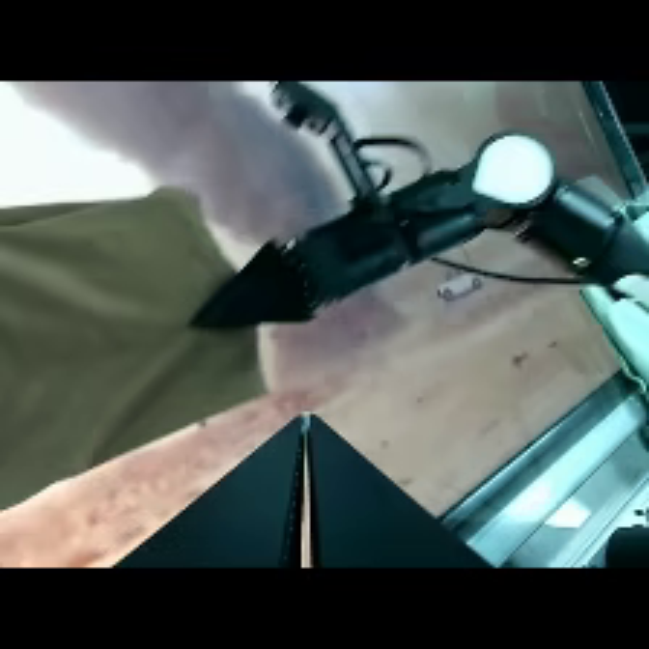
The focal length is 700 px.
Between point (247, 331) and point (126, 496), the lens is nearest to point (126, 496).
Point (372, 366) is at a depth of 26 inches.
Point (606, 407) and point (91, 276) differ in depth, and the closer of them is point (91, 276).
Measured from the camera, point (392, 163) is 30 inches away.
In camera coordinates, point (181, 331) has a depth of 22 inches.
